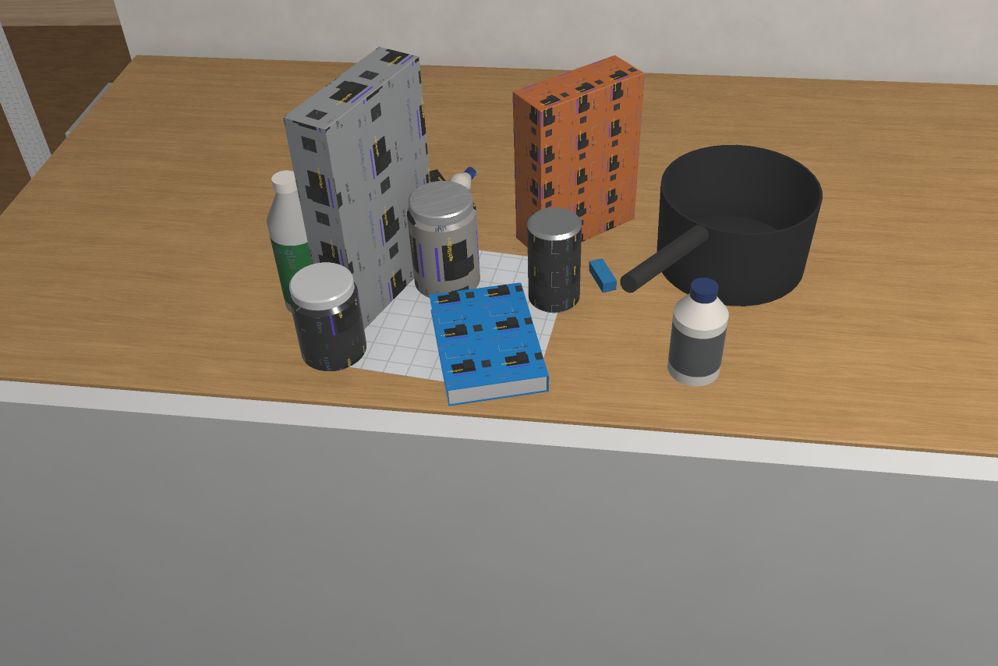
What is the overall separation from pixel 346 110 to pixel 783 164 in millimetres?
590

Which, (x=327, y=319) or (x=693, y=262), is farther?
(x=693, y=262)

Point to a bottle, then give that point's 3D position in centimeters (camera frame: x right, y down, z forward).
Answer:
[698,334], at (22.2, 0.2, 112.5)

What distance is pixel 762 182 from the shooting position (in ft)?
4.484

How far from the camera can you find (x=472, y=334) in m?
1.217

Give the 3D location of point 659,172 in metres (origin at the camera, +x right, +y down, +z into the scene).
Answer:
(0.239, -0.239, 1.510)

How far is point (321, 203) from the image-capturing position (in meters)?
1.144

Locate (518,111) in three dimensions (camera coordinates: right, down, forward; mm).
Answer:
(24, -275, 1257)

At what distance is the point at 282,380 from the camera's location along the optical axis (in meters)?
1.208

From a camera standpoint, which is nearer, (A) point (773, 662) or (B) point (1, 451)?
(B) point (1, 451)

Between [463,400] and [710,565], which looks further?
[463,400]

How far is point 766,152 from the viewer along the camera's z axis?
1337mm

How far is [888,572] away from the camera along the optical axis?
0.711m

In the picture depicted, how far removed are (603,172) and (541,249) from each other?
186 mm

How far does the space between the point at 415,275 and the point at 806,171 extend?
0.520 meters

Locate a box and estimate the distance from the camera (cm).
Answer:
[362,171], 115.4 cm

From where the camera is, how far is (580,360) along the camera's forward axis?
1.217m

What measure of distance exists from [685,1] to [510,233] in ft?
1.794

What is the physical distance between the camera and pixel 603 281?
4.270 ft
